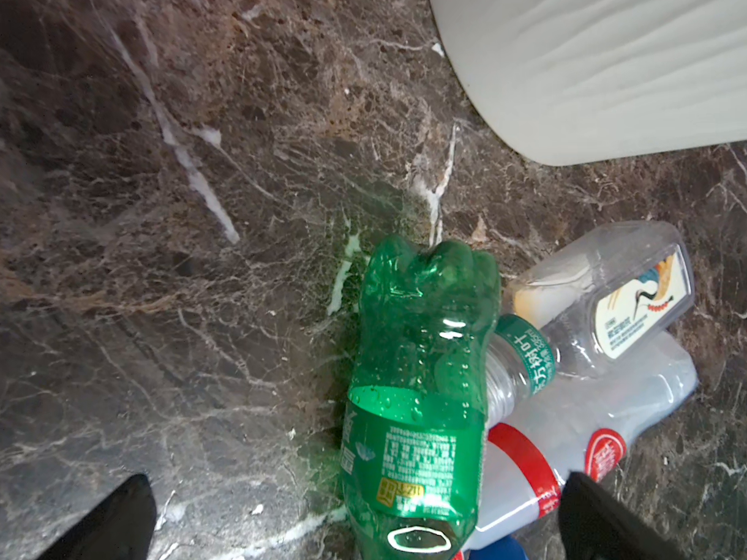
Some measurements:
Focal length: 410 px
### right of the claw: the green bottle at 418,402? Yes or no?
yes

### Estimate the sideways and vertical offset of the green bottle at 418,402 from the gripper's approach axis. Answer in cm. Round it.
3 cm to the right; 3 cm down

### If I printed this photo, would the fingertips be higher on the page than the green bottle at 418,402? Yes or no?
no

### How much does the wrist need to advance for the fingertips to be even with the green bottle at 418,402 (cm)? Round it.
approximately 6 cm

